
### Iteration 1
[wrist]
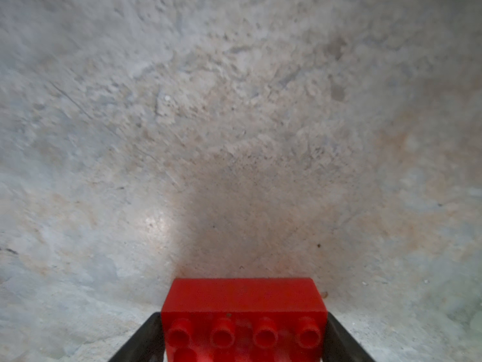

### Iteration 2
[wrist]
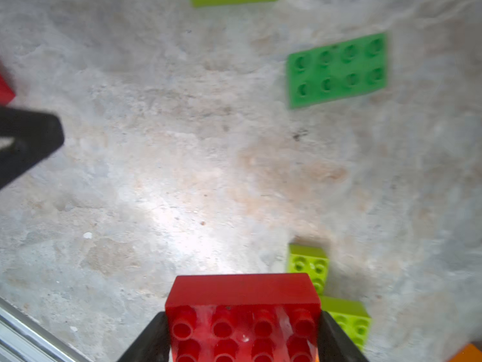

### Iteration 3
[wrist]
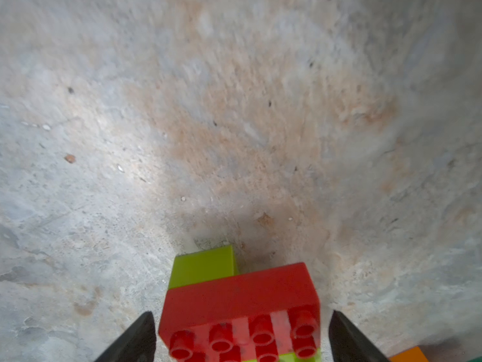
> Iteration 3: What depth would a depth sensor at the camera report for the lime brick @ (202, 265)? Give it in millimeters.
The lime brick @ (202, 265) sits about 104 millimetres away.
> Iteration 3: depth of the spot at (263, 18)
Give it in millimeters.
76 millimetres from the camera.
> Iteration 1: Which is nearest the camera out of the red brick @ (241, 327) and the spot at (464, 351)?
The closer one is the red brick @ (241, 327).
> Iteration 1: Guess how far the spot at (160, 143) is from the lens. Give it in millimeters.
88 millimetres.
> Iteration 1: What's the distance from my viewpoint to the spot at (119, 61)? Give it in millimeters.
Roughly 81 millimetres.
